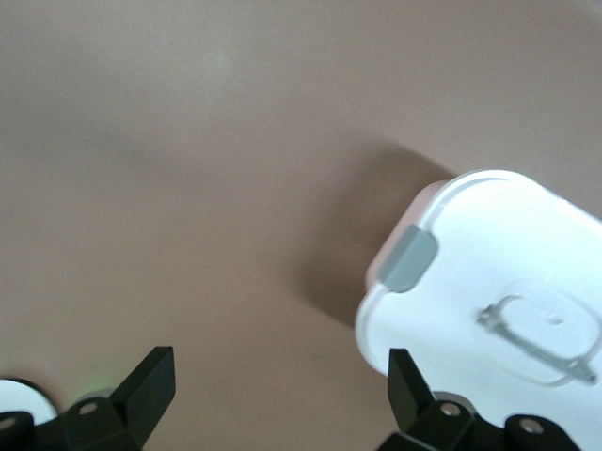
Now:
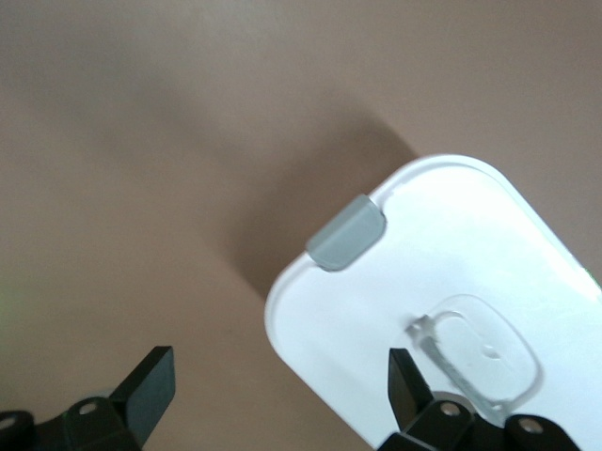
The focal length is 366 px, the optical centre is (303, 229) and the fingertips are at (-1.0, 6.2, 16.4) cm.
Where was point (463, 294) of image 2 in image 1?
[517, 279]
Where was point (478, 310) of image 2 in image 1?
[534, 289]
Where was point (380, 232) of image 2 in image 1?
[434, 250]
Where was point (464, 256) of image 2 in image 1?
[510, 249]
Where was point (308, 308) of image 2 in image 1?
[392, 325]
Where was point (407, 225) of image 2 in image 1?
[456, 239]
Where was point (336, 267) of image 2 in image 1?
[406, 287]
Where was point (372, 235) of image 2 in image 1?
[429, 254]
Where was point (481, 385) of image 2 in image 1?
[555, 348]
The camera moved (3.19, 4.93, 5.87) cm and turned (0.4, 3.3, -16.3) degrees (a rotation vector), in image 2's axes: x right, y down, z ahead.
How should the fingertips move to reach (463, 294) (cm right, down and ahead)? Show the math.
In image 1: (517, 279)
Lens distortion: small
With the camera's turn undone = (517, 279) rotated by (-0.4, -3.3, 16.3) degrees = (468, 334)
Shift in y = 334 - 294 = 40 px
Pixels from centre = 334 - 229 = 105 px
Depth = (focal length * move down - pixels from centre * move ahead) / shift = (366 * 4.93 - 105 * 5.87) / 40 = (1804.38 - 616.35) / 40 = 1188.03 / 40 = 29.7 cm
Right of the camera = (x - centre x) * depth / focal length = (463 - 303) * 29.7 / 366 = 13.0 cm
Down from the camera = (y - centre y) * depth / focal length = (294 - 229) * 29.7 / 366 = 5.3 cm
Offset = (right, down, depth) - fingertips = (13.0, 5.3, 29.7) - (-1.0, 6.2, 16.4) = (14.0, -0.9, 13.3) cm
Between the fingers? no
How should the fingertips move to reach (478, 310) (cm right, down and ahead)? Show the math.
In image 1: (534, 289)
Lens distortion: small
With the camera's turn undone = (534, 289) rotated by (-0.4, -3.3, 16.3) degrees = (481, 347)
Shift in y = 347 - 310 = 37 px
Pixels from centre = 347 - 229 = 118 px
Depth = (focal length * move down - pixels from centre * move ahead) / shift = (366 * 4.93 - 118 * 5.87) / 37 = (1804.38 - 692.66) / 37 = 1111.72 / 37 = 30.0 cm
Right of the camera = (x - centre x) * depth / focal length = (478 - 303) * 30.0 / 366 = 14.3 cm
Down from the camera = (y - centre y) * depth / focal length = (310 - 229) * 30.0 / 366 = 6.6 cm
Offset = (right, down, depth) - fingertips = (14.3, 6.6, 30.0) - (-1.0, 6.2, 16.4) = (15.3, 0.4, 13.6) cm
Between the fingers? no
